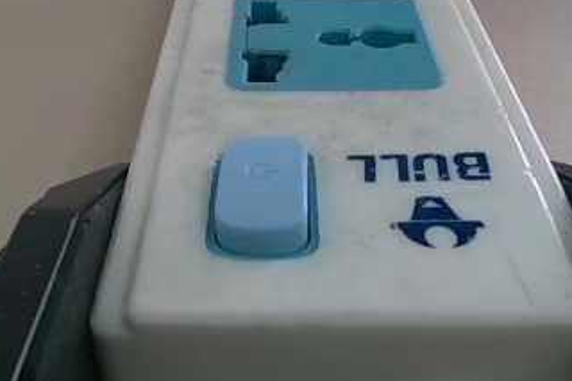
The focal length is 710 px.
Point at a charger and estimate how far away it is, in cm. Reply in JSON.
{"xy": [354, 294], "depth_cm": 7.3}
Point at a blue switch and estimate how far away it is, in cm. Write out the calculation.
Location: (261, 215)
Edges: (213, 196), (310, 196)
Span in pixels = 310 - 213 = 97 px
Actual span ≈ 1.1 cm
Depth = focal length × actual span / span in pixels = 710 × 1.1 / 97 = 8.1 cm
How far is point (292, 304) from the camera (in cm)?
7.2
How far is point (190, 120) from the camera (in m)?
0.10
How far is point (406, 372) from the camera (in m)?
0.07
